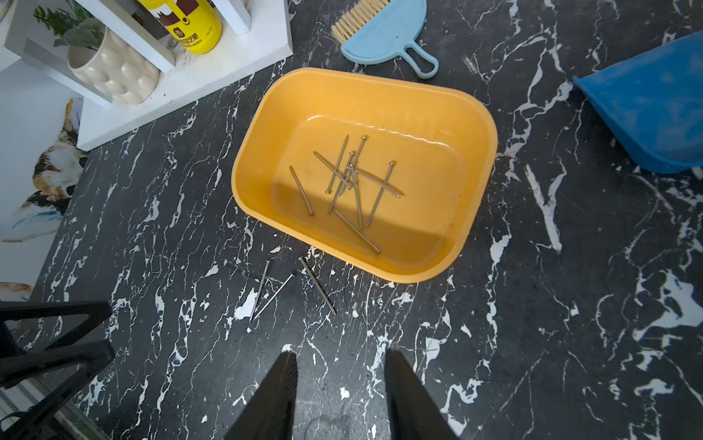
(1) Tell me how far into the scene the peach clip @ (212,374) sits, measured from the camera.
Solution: There isn't a peach clip in this view.
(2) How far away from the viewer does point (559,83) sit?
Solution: roughly 25.2 centimetres
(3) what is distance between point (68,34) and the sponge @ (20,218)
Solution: The camera can't see the sponge from here.
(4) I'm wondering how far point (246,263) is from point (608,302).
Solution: roughly 36.9 centimetres
